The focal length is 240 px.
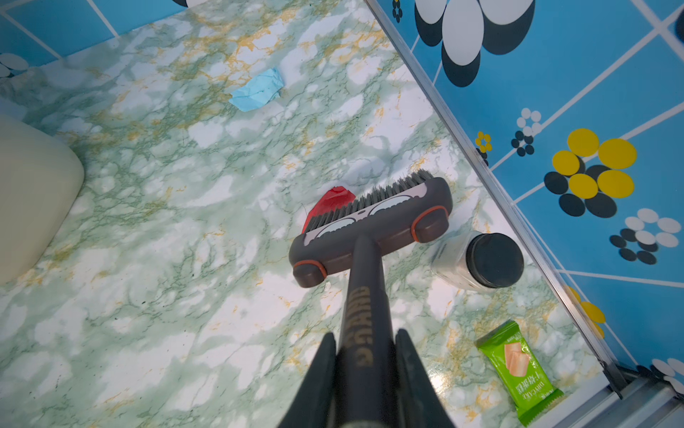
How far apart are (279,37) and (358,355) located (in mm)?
449

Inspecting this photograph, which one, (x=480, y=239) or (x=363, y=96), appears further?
(x=363, y=96)

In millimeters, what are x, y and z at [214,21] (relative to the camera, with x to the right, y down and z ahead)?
(-239, -282, 389)

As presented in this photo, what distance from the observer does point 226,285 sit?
0.289 m

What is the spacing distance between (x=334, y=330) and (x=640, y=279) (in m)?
0.331

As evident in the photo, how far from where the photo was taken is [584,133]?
244 millimetres

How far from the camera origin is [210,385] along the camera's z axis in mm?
264

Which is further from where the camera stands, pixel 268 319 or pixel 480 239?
pixel 268 319

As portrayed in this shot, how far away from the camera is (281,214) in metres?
0.312

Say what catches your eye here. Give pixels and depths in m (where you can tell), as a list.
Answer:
- red paper scrap [332, 202]
- light blue paper scrap [257, 91]: 0.339 m
- grey brush [369, 229]: 0.162 m
- black lid [478, 264]: 0.196 m

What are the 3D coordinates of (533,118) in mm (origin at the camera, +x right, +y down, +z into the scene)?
(204, -98, 286)

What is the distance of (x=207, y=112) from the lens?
13.71 inches

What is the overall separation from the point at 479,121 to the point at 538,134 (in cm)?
9.0

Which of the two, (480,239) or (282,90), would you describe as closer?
(480,239)

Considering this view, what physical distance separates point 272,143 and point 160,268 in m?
0.202

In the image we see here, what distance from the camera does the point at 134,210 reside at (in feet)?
1.021

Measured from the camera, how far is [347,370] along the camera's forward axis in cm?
6.9

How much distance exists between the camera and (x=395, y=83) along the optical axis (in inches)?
14.33
